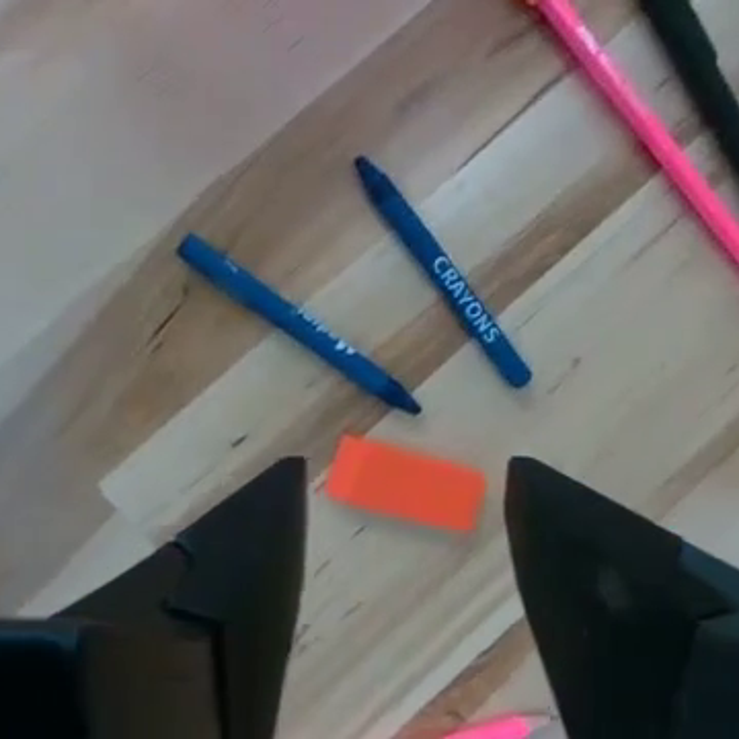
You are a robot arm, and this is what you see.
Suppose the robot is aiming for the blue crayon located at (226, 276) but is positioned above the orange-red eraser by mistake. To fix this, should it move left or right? Left.
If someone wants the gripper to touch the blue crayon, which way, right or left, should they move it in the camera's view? Left.
